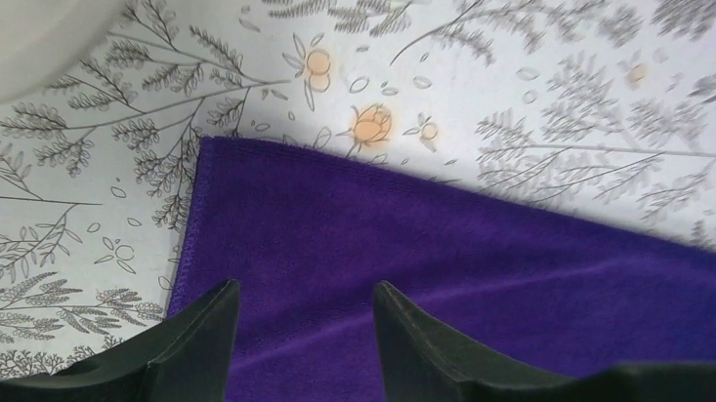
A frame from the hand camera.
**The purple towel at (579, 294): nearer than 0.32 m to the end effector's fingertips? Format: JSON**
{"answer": true}

